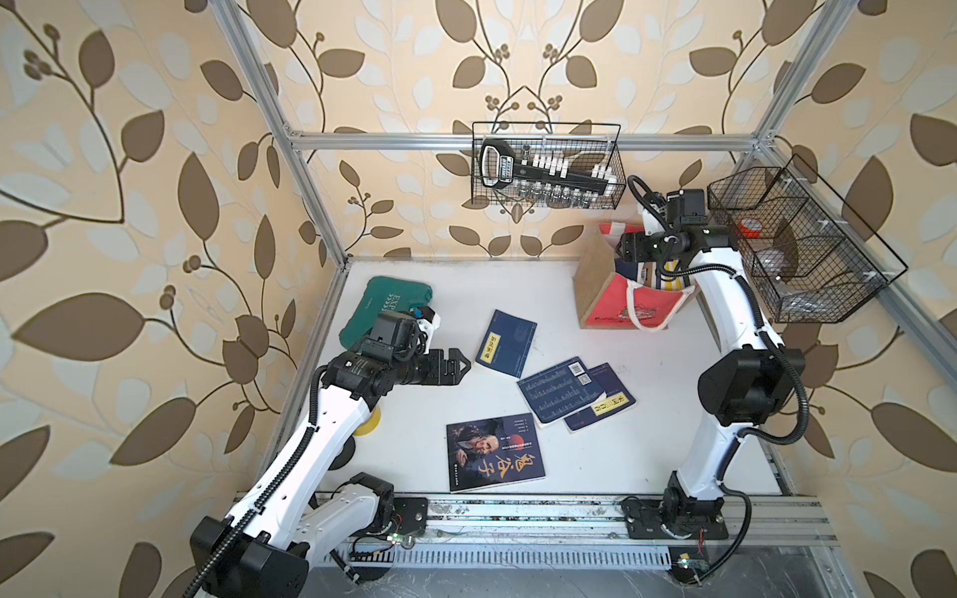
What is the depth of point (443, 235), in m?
1.183
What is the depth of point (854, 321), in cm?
69.8
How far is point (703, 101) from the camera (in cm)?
86.4
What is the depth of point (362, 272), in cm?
119.9
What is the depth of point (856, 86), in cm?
69.7
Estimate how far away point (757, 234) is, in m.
0.833
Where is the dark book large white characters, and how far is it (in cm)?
(481, 453), 82.2 cm
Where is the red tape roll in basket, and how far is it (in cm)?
(750, 227), 81.6 cm
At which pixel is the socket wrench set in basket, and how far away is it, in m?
(503, 164), 0.862 m
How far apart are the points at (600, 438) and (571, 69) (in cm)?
84.8
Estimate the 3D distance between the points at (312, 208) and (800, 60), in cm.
124.1
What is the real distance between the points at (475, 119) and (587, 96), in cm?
26.6
